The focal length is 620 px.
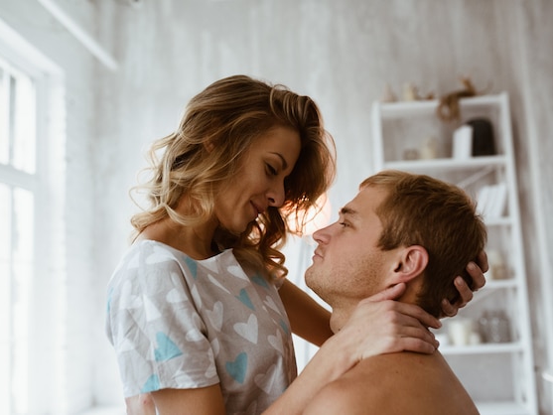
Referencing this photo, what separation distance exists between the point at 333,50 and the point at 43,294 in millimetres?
2697

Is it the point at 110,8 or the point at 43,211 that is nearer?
the point at 43,211

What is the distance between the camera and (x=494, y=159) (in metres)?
4.15

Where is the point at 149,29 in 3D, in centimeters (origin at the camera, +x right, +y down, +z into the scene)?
(-99, -139, 482)

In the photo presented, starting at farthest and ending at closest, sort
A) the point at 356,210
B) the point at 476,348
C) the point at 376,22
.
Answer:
the point at 376,22 > the point at 476,348 > the point at 356,210

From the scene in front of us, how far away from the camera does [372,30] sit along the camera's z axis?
468 centimetres

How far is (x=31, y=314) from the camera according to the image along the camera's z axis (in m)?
3.85

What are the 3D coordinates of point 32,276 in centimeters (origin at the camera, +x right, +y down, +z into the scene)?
(-153, 43, 388)

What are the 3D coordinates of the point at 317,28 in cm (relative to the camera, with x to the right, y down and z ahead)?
(31, -136, 473)

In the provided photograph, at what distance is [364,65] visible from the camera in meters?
4.65

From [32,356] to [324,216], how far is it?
2070 millimetres

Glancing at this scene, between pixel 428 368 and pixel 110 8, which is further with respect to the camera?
pixel 110 8

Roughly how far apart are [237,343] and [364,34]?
3.75m

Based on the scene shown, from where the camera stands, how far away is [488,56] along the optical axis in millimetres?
4595

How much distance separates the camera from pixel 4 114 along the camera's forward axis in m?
3.74

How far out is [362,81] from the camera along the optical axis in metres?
4.64

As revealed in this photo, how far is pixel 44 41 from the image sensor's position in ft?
12.7

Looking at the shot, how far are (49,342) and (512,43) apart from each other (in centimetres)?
383

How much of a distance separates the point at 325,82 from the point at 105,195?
1.86m

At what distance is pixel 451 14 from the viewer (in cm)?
464

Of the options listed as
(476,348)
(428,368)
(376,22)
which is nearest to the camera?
(428,368)

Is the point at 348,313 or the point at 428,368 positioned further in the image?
the point at 348,313

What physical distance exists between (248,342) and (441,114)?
3.21 metres
